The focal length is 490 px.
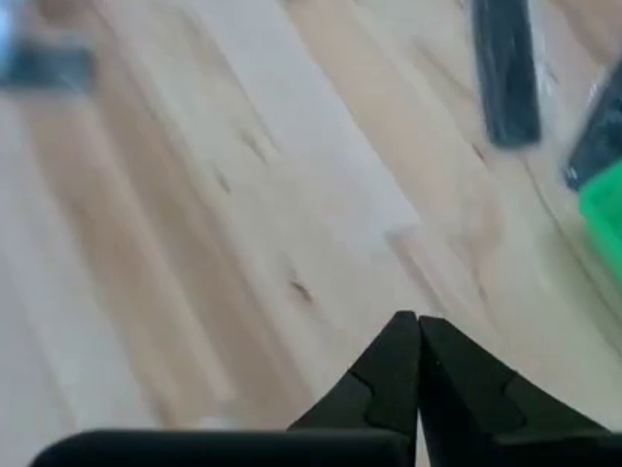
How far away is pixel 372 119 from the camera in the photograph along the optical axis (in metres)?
0.268

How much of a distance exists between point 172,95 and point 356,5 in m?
0.121

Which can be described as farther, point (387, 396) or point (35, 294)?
point (35, 294)

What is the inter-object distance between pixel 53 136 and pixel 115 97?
0.046 m

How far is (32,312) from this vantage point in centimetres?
30.0

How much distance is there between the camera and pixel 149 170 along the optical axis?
298mm

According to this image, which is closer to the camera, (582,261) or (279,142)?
(582,261)

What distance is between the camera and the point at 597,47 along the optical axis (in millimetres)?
242

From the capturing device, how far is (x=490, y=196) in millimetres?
243

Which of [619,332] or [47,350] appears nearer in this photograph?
[619,332]

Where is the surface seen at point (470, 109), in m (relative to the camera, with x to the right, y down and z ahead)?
(0.086, -0.067, 0.254)

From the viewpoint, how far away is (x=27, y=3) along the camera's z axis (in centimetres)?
33.9

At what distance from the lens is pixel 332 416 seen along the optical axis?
0.061 metres

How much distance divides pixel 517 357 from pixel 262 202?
156 mm

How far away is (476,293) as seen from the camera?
0.772ft

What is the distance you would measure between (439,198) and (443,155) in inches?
0.91

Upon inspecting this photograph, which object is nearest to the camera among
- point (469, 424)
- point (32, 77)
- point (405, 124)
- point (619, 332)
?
point (469, 424)

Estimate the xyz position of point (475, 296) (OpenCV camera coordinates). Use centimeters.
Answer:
(8.2, 3.1, 23.5)

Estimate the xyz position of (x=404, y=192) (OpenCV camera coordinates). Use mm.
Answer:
(50, -22, 255)

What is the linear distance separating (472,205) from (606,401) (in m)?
0.113

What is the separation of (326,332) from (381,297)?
0.034 m

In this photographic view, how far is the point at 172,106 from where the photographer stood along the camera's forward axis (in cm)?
30.3

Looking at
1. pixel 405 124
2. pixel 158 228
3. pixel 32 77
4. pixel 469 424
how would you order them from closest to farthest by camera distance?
1. pixel 469 424
2. pixel 405 124
3. pixel 158 228
4. pixel 32 77
